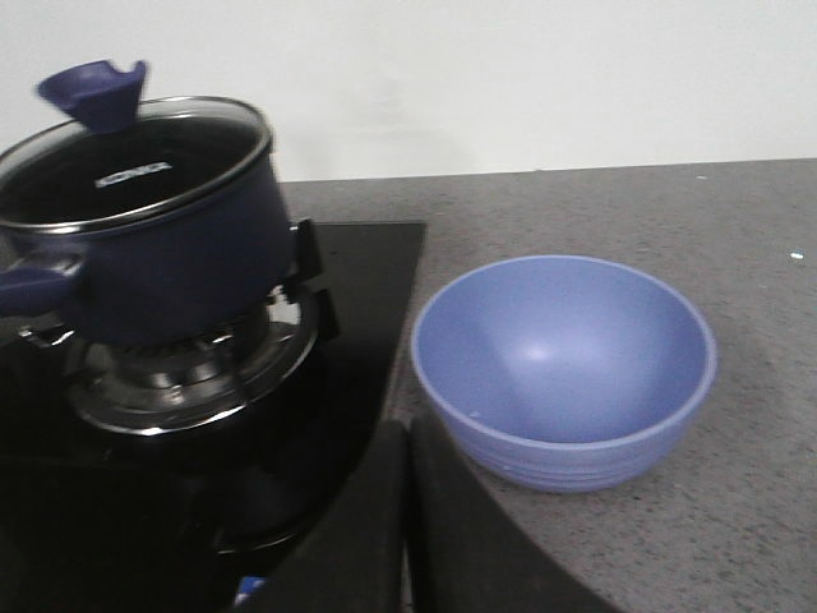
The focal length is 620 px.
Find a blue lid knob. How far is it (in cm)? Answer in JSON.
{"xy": [91, 92], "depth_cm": 34.1}
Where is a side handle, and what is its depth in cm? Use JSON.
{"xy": [27, 289], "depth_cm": 29.8}
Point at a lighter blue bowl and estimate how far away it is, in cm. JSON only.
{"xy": [561, 364], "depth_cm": 39.3}
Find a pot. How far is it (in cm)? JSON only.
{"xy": [180, 257], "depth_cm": 33.9}
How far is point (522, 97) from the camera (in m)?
0.594
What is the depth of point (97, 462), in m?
0.380
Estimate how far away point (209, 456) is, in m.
0.374
